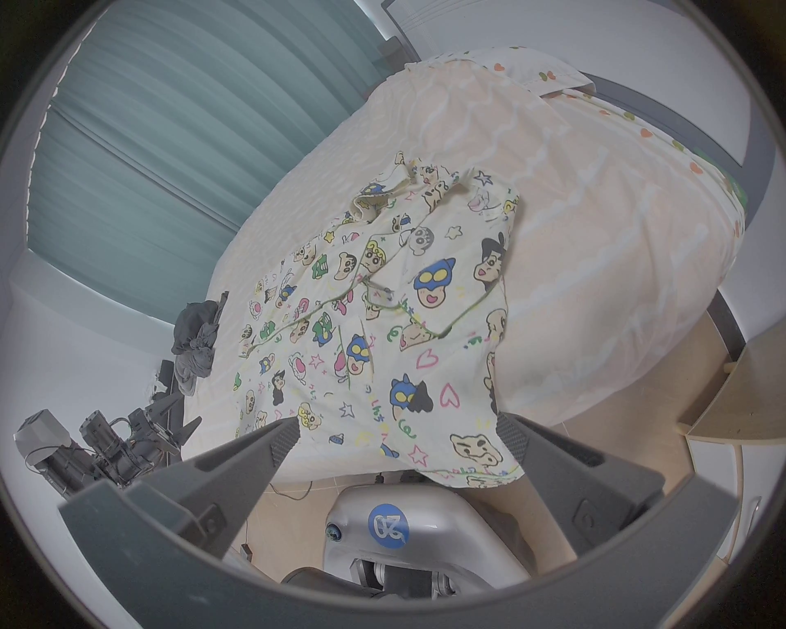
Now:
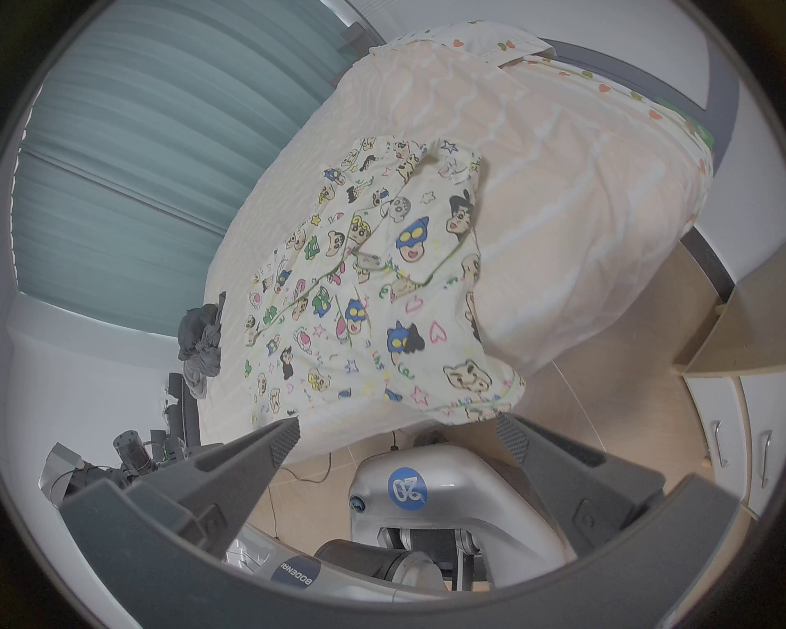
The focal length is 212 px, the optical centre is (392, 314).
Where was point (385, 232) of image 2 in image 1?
[401, 264]
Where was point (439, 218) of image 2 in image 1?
[467, 262]
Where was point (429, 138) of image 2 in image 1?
[461, 165]
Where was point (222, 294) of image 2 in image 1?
[225, 293]
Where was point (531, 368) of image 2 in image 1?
hidden
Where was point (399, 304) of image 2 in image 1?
[410, 354]
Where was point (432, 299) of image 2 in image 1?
[449, 357]
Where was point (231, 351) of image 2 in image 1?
[224, 357]
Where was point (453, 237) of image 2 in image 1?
[480, 286]
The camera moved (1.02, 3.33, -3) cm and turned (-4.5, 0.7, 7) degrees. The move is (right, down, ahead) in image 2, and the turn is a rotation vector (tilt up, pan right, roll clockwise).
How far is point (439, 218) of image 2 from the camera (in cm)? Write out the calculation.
In image 1: (467, 262)
Lens distortion: small
With the camera's turn undone = (467, 262) rotated by (4.5, -0.7, -7) degrees = (458, 235)
Parallax in x = 458 − 439 = 19 px
Pixels from centre = 458 − 392 = 66 px
Depth = (focal length × move right − pixels from centre × move ahead) ÷ parallax = (212 × 1.02 − 66 × (-3)) ÷ 19 = (216.24 − (-198)) ÷ 19 = 414.24 ÷ 19 = 21.8 cm
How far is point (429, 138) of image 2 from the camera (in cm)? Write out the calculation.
In image 1: (461, 165)
Lens distortion: too large to triangulate
Depth ≈ 29.1 cm
